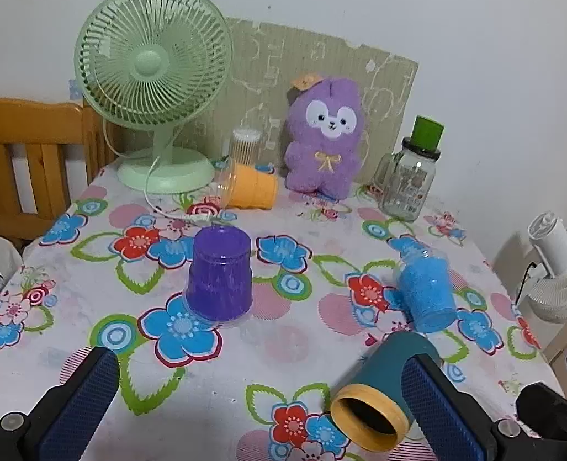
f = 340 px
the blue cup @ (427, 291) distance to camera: 36.3 cm.
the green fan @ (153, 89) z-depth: 39.7 cm.
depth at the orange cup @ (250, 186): 49.2 cm.
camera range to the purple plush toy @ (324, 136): 56.8 cm.
